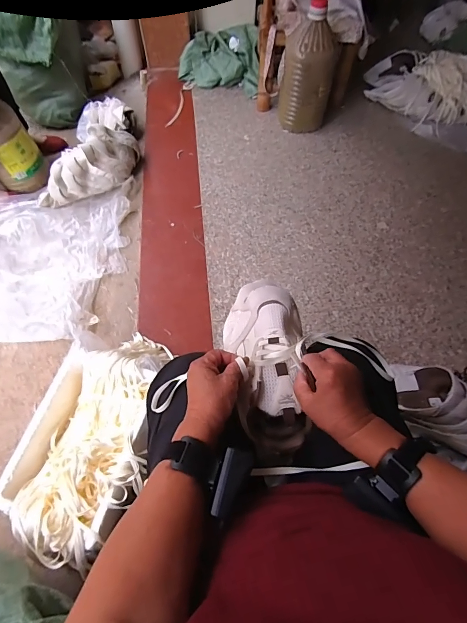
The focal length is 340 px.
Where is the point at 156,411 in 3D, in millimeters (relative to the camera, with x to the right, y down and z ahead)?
(-110, 141, 486)

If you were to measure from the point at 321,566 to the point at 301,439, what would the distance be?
0.187m

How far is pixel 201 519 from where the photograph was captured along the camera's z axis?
33.6cm

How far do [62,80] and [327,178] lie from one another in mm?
1157

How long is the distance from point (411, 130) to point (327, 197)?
60.1 centimetres

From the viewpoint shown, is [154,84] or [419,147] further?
[154,84]

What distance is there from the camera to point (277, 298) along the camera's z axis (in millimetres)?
501

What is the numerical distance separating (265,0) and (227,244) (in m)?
1.059

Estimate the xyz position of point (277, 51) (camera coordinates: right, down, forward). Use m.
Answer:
(0.181, -1.066, 1.402)

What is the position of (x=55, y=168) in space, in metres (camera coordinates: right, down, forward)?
(-0.606, -0.486, 1.166)

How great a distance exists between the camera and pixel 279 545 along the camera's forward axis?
30.4cm

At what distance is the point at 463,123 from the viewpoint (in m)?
1.421

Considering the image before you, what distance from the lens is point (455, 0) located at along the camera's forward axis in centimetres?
189.2

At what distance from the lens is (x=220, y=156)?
53.83 inches

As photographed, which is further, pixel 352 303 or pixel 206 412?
pixel 352 303

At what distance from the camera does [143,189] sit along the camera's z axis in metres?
1.272

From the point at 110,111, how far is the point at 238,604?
1.558 m

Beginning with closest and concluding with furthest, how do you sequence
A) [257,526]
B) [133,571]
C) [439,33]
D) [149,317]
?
[133,571] → [257,526] → [149,317] → [439,33]

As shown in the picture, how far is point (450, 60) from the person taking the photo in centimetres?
145.1

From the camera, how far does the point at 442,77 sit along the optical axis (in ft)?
4.503

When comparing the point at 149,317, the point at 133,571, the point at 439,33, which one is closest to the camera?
the point at 133,571

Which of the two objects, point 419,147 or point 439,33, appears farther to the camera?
point 439,33

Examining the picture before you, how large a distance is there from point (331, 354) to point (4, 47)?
1669mm
